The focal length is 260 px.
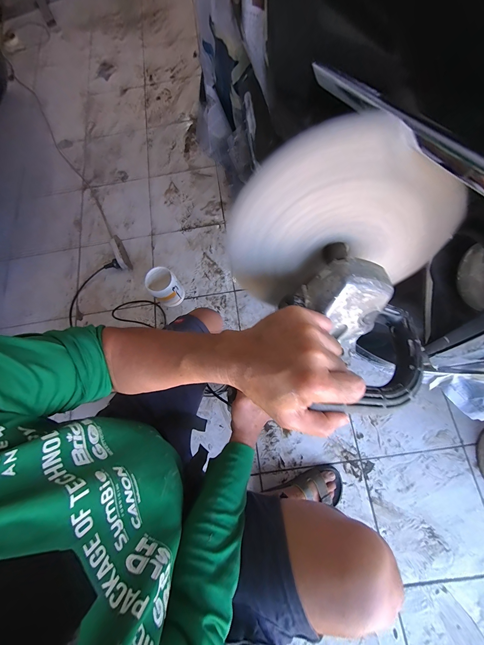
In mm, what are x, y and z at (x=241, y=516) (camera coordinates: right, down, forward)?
(-1, 290, 383)

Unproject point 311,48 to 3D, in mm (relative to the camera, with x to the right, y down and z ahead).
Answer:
(63, -250, 234)

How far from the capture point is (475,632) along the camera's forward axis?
623 millimetres

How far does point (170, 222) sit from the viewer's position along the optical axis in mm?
1033

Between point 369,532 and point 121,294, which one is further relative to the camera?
point 121,294

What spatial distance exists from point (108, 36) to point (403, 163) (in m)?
2.021

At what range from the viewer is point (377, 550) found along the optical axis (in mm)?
316

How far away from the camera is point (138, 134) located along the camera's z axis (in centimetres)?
118.4

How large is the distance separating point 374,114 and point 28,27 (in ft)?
7.846

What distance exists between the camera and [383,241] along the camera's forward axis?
0.285 meters

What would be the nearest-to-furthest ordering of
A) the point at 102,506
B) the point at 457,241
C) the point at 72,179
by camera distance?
the point at 102,506, the point at 457,241, the point at 72,179

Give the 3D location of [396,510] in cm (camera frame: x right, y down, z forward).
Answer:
(43.0, 52.2, 71.3)

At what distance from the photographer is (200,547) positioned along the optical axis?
1.114ft

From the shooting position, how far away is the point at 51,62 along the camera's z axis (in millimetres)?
1375

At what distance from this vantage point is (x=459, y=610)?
2.096 ft

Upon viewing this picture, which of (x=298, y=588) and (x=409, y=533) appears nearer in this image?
(x=298, y=588)

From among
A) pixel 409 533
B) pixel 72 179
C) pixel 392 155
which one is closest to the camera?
pixel 392 155

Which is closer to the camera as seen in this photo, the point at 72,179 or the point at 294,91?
the point at 294,91

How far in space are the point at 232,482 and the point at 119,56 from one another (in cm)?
199.9

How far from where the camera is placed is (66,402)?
0.962 feet

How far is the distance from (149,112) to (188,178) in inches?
17.80

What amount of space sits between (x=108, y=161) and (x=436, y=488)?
168.9 cm

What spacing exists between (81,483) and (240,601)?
0.283 metres
